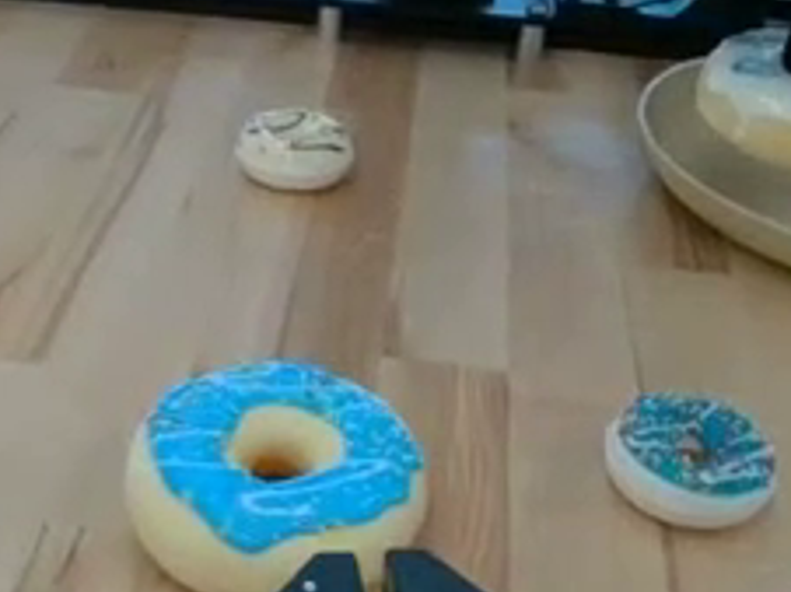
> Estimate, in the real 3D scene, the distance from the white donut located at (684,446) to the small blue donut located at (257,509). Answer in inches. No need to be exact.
5 in.
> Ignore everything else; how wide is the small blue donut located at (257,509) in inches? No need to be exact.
3 in.
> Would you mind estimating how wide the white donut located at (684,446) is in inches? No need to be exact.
2 in.
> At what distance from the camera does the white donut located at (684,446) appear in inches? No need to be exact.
13 in.
